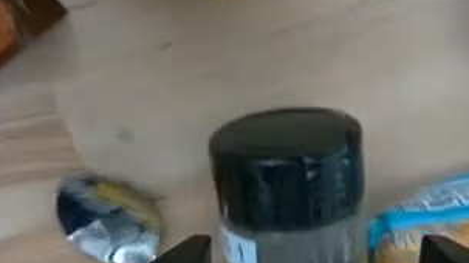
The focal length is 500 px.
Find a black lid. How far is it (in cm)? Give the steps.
Position in the image: (282, 152)
Edges: (212, 172), (363, 166)
Apparent size = √((363 - 212)² + (172 - 166)²) = 151 px
True size ≈ 4.2 cm
Depth = focal length × true size / apparent size = 500 × 4.2 / 151 = 13.9 cm
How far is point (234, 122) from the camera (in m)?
0.155
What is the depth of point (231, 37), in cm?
15.4
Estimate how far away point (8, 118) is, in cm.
14.8
